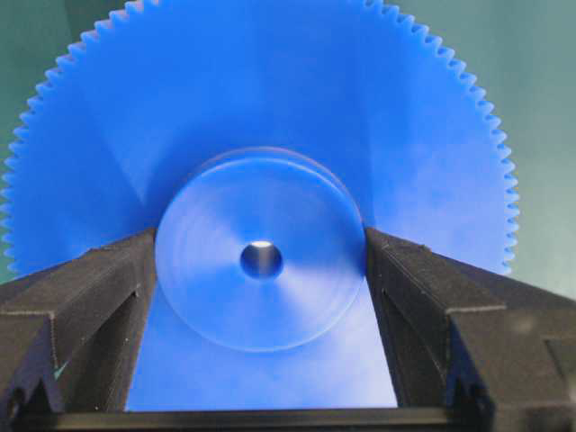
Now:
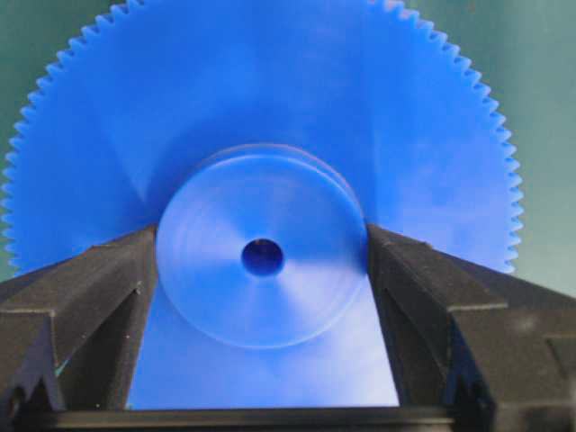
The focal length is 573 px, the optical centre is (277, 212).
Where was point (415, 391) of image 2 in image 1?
on the gripper
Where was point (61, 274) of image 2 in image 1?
on the gripper
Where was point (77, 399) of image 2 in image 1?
on the gripper
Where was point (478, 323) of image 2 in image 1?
on the gripper
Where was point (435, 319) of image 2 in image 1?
on the gripper
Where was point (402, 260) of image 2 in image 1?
on the gripper
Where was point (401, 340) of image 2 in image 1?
on the gripper
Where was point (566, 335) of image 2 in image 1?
on the gripper
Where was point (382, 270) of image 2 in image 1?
on the gripper
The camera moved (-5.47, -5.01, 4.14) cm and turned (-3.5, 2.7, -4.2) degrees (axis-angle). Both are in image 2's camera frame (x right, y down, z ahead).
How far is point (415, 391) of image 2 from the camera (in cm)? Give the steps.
In image 1: it moves with the camera, so can't triangulate
Estimated depth ≈ 12.5 cm
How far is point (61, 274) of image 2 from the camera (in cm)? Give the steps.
In image 1: it moves with the camera, so can't triangulate
Estimated depth ≈ 12.0 cm
